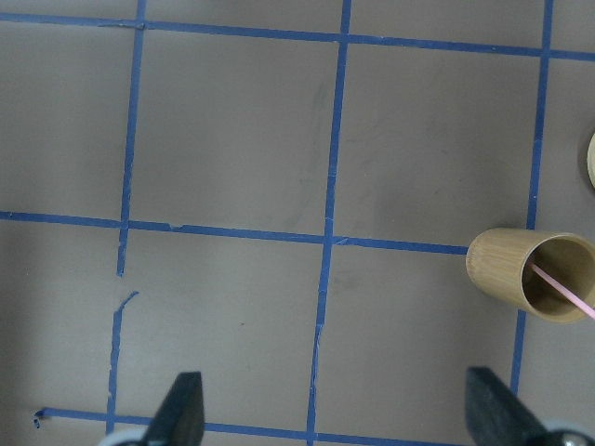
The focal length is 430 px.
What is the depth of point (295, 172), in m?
0.518
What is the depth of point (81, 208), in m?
0.525
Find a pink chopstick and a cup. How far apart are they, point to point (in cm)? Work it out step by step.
Pink chopstick: pixel (562, 290), depth ~ 40.6 cm
Cup: pixel (500, 253), depth ~ 43.2 cm
Difference in the image plane ~ 5.7 cm
Depth difference = 43.2 - 40.6 = 2.6 cm
Distance = sqrt(difference in the image plane**2 + depth difference**2) = sqrt(5.7**2 + 2.6**2) = 6.3 cm
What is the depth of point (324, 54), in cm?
51.2
